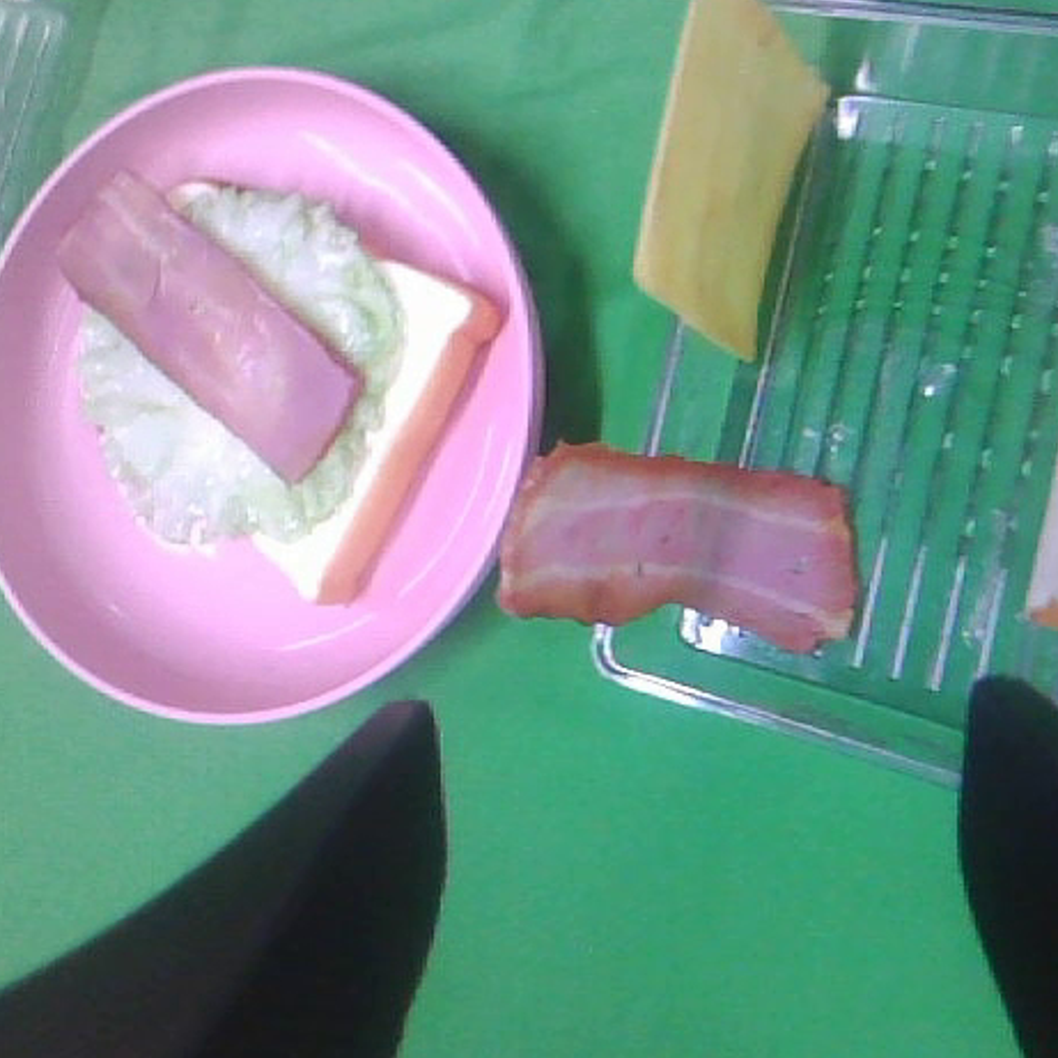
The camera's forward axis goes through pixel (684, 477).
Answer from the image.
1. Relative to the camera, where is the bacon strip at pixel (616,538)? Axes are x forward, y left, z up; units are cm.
28.8, 1.7, -1.6
